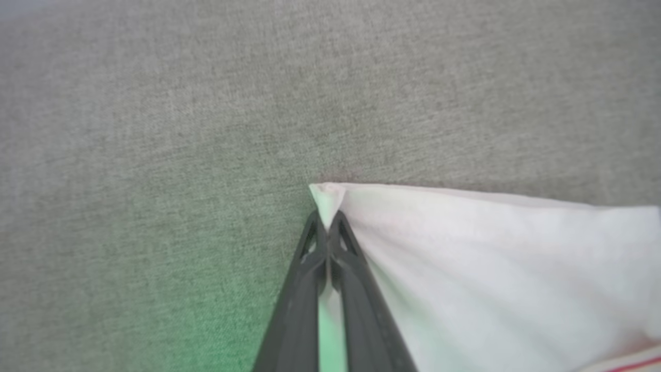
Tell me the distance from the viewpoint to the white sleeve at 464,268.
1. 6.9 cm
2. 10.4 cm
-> 2
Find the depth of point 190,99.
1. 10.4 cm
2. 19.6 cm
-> 1
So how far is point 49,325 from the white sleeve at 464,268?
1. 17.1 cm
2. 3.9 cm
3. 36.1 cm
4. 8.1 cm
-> 1
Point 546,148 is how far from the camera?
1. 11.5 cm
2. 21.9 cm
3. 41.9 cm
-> 1
